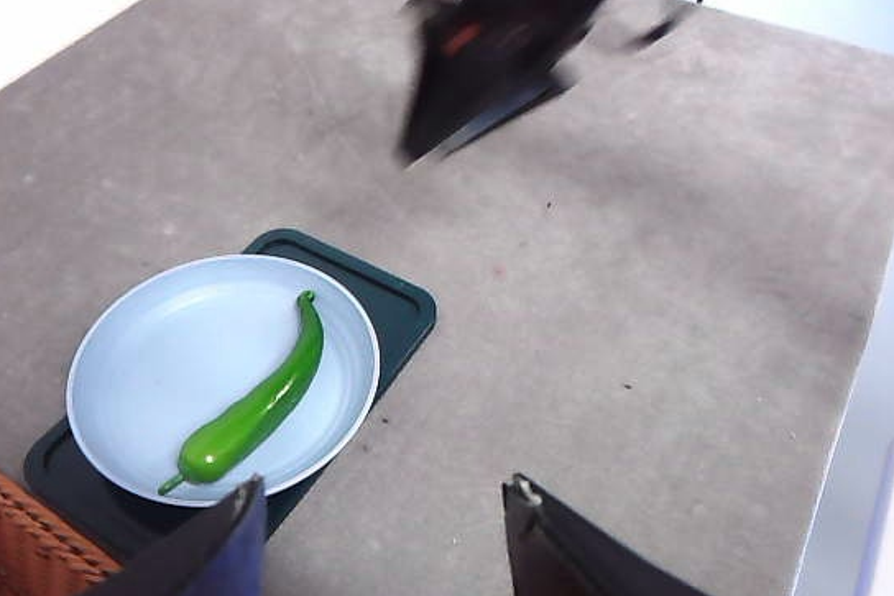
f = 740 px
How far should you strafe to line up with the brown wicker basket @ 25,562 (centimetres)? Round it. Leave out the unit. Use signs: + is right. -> -19
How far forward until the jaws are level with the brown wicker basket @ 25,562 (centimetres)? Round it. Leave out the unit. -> 22
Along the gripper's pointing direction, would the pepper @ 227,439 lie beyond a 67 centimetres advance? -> no
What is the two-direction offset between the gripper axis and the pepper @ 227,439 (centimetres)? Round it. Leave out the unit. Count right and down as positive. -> (-10, 14)
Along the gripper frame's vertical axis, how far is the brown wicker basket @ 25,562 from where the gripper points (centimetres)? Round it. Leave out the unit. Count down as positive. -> 18
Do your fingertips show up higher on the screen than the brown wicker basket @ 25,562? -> yes
